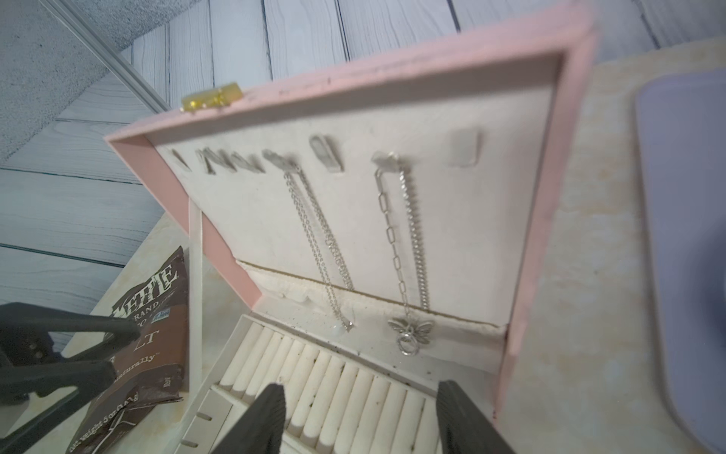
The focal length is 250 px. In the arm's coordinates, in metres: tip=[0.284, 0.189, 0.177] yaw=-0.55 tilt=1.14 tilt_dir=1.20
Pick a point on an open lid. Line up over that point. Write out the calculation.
Open lid: pixel (393, 90)
Spot straight below the gripper: (413, 412)
Offset right in the picture ~ 0.033 m (as if seen from straight overhead; perspective puts the point's pixel left of the landing spot)
Offset up in the picture ~ 0.066 m
Picture right, in the arm's axes = (cos(yaw), sin(yaw)) = (cos(-0.55), sin(-0.55)) = (0.853, -0.523)
Picture up, in the arm's axes = (-sin(yaw), cos(yaw)) = (0.523, 0.853)
Move = offset right * picture right + offset up * picture up = 0.033 * (0.853, -0.523) + 0.066 * (0.523, 0.853) = (0.063, 0.039) m
New position = tip + move = (0.284, 0.189) + (0.063, 0.039) = (0.347, 0.228) m
Distance to move = sqrt(0.063**2 + 0.039**2) = 0.074 m
Lined up already (within 0.02 m)? 0.074 >= 0.02, so no
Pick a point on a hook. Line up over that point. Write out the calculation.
Hook: pixel (280, 160)
Spot straight below the gripper: (413, 412)
Offset right in the picture ~ -0.027 m
Offset up in the picture ~ 0.086 m
Picture right, in the arm's axes = (cos(yaw), sin(yaw)) = (cos(-0.55), sin(-0.55)) = (0.853, -0.523)
Picture up, in the arm's axes = (-sin(yaw), cos(yaw)) = (0.523, 0.853)
Move = offset right * picture right + offset up * picture up = -0.027 * (0.853, -0.523) + 0.086 * (0.523, 0.853) = (0.022, 0.087) m
New position = tip + move = (0.284, 0.189) + (0.022, 0.087) = (0.306, 0.276) m
Distance to move = sqrt(0.022**2 + 0.087**2) = 0.090 m
Lined up already (within 0.02 m)? 0.090 >= 0.02, so no
